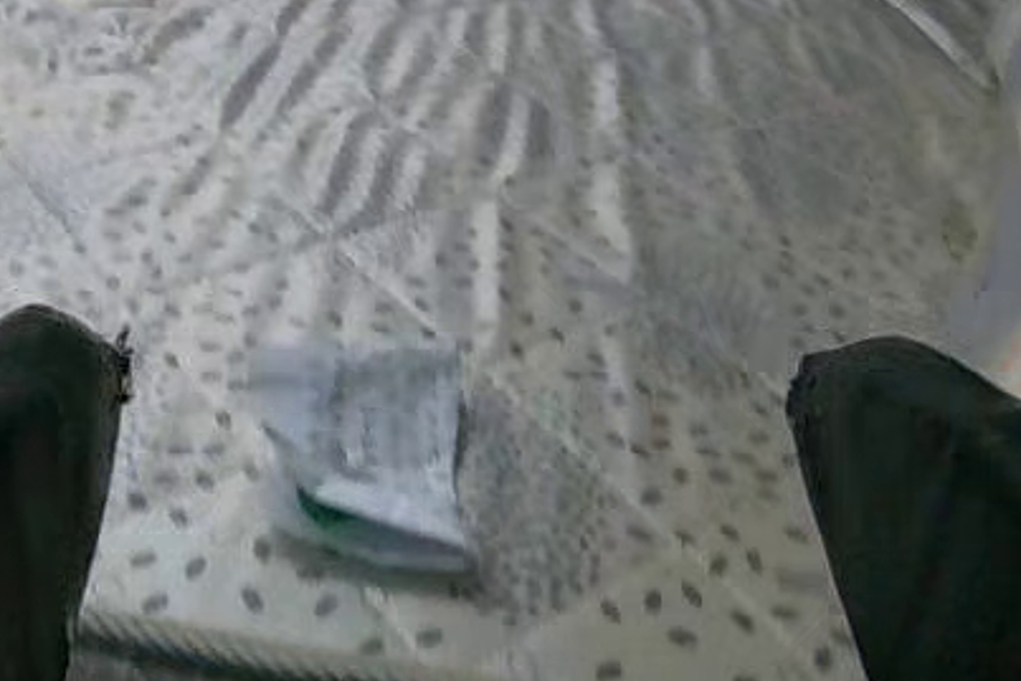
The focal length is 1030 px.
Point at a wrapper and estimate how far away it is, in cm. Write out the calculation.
Pixel: (371, 449)
Opposite edges: (352, 344), (367, 561)
Size in pixels = √((367 − 352)² + (561 − 344)²) = 218 px
Actual size ≈ 7.4 cm
Depth = focal length × actual size ÷ size in pixels = 1030 × 7.4 ÷ 218 = 35.0 cm
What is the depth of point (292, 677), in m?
0.29
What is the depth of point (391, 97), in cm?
57.5
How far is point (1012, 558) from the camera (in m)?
0.07
